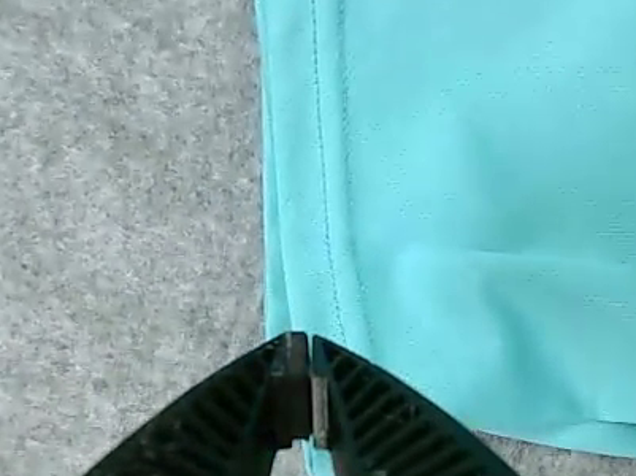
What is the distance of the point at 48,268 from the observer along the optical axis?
20.5 centimetres

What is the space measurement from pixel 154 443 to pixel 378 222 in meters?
0.11

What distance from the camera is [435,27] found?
0.18 meters

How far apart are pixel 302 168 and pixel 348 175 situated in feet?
0.04

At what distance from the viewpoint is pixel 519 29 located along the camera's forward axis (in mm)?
184

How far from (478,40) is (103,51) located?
0.324ft

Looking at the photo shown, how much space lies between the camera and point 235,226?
0.650ft

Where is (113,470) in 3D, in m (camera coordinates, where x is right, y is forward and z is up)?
(-0.026, 0.095, -0.030)

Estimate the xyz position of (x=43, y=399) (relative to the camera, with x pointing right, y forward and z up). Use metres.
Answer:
(-0.079, 0.212, -0.047)

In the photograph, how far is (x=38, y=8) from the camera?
194mm

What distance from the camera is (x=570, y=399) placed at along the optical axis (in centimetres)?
19.7

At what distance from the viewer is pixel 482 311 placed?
19.6 cm

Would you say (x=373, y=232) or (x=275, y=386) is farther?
(x=373, y=232)

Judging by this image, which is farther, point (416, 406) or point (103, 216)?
point (103, 216)

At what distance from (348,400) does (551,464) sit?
0.12 meters

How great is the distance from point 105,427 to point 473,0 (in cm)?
15.6

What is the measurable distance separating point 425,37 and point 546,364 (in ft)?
0.31

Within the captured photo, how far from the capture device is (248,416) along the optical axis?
0.11m

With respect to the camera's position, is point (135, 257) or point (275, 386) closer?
point (275, 386)

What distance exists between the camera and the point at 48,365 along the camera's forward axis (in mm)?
210

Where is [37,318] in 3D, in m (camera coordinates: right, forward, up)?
(-0.080, 0.208, -0.023)
